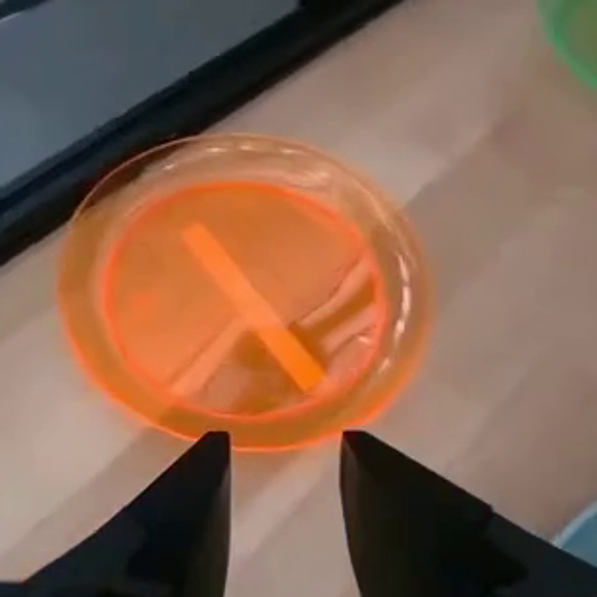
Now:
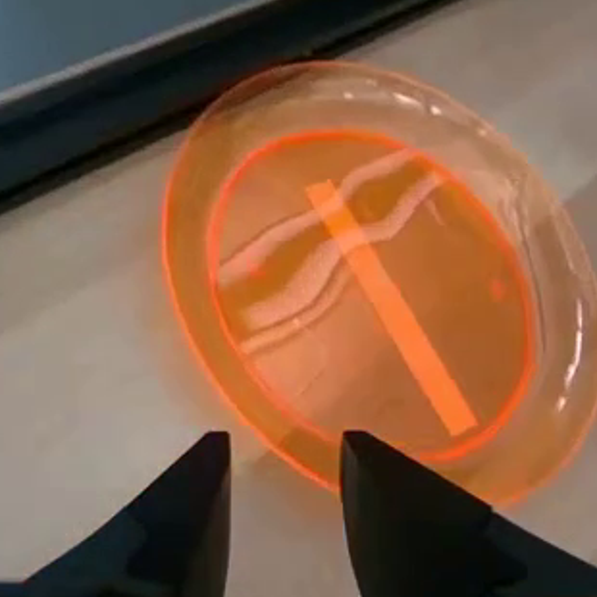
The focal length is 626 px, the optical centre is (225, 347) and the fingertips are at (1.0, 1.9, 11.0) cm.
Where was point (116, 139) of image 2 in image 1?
[27, 231]
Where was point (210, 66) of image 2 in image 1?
[90, 163]
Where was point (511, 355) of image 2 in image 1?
[356, 324]
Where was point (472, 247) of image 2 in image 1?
[323, 248]
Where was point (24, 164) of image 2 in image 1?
out of view
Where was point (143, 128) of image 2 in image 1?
[49, 217]
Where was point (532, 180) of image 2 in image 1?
[375, 187]
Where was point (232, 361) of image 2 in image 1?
[119, 370]
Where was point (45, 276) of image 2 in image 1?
out of view
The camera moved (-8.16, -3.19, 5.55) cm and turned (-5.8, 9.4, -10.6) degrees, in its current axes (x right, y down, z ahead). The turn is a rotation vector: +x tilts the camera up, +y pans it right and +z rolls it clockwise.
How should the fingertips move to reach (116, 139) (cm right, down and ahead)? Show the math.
In image 1: (27, 231)
Lens distortion: small
With the camera's turn undone = (27, 231) rotated by (5.8, -9.4, 10.6) degrees = (-66, 106)
Shift in x = -66 - 116 = -182 px
Pixels from centre = -66 - 225 = -291 px
Depth = (focal length * move right - pixels from centre * move ahead) / shift = (626 * (-8.16) - (-291) * 5.55) / (-182) = (-5108.16 - (-1615.05)) / (-182) = -3493.11 / (-182) = 19.2 cm
Right of the camera = (x - centre x) * depth / focal length = (116 - 225) * 19.2 / 626 = -3.3 cm
Down from the camera = (y - centre y) * depth / focal length = (139 - 347) * 19.2 / 626 = -6.4 cm
From the fingertips = (right, down, depth) - fingertips = (-3.3, -6.4, 19.2) - (1.0, 1.9, 11.0) = (-4.3, -8.3, 8.2) cm
Would the fingertips close on that exact spot? no
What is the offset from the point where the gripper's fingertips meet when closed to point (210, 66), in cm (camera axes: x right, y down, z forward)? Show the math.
In image 1: (90, 163)
Lens distortion: small
With the camera's turn undone = (90, 163) rotated by (5.8, -9.4, 10.6) degrees = (17, 47)
Shift in x = 17 - 210 = -193 px
Pixels from centre = 17 - 225 = -208 px
Depth = (focal length * move right - pixels from centre * move ahead) / shift = (626 * (-8.16) - (-208) * 5.55) / (-193) = (-5108.16 - (-1154.4)) / (-193) = -3953.76 / (-193) = 20.5 cm
Right of the camera = (x - centre x) * depth / focal length = (210 - 225) * 20.5 / 626 = -0.5 cm
Down from the camera = (y - centre y) * depth / focal length = (66 - 347) * 20.5 / 626 = -9.2 cm
From the fingertips = (right, down, depth) - fingertips = (-0.5, -9.2, 20.5) - (1.0, 1.9, 11.0) = (-1.5, -11.1, 9.5) cm
Would the fingertips close on that exact spot? no
